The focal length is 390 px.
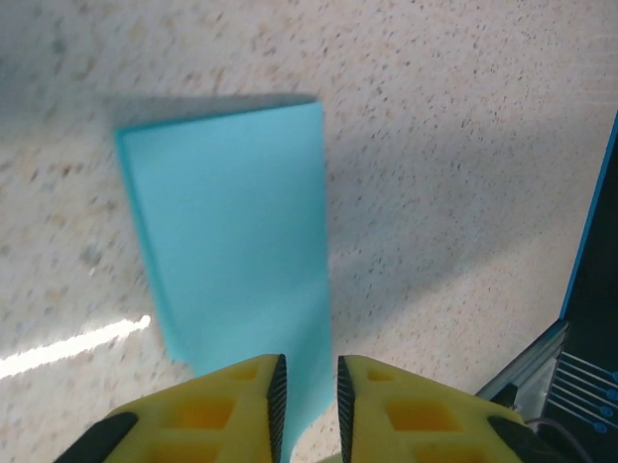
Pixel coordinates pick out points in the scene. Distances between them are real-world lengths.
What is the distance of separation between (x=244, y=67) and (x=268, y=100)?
0.018m

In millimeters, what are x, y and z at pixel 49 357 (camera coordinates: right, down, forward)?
(-98, 48, 144)

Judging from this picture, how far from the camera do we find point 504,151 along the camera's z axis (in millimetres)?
338

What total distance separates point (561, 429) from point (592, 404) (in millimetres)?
77

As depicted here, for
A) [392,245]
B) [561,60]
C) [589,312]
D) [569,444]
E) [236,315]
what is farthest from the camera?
[569,444]

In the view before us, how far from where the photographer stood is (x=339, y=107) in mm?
202

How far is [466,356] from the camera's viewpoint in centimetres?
41.4

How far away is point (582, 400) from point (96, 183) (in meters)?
0.856

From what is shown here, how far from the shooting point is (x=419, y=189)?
0.884ft

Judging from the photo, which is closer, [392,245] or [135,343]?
[135,343]

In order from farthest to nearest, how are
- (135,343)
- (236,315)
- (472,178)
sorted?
(472,178) > (236,315) > (135,343)

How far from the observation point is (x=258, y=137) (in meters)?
0.176

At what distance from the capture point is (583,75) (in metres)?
0.407

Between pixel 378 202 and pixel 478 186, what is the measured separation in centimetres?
12.8

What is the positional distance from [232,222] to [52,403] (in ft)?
0.333

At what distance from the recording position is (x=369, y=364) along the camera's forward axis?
0.082m

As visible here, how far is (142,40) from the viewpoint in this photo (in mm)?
135

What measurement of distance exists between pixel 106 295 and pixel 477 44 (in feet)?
0.905

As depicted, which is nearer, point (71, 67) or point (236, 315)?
point (71, 67)

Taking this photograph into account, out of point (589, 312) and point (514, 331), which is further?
point (589, 312)

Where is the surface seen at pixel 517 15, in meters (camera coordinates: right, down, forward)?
(0.157, -0.163, 0.290)

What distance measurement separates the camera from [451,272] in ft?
1.105

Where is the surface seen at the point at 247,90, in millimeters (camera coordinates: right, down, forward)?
(-26, -61, 166)
